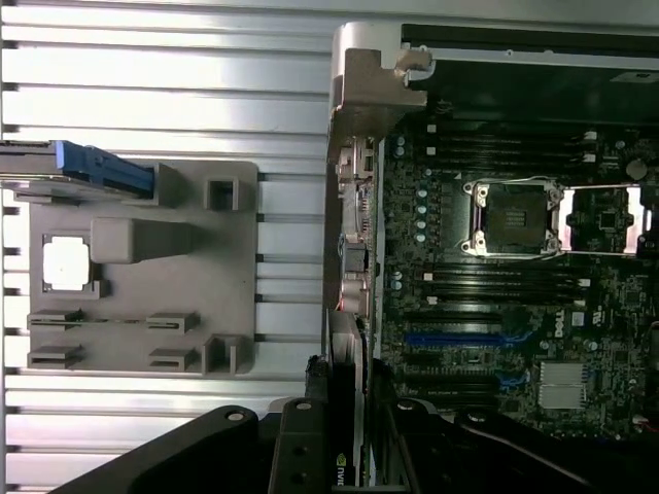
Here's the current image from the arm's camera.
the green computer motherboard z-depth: 0.382 meters
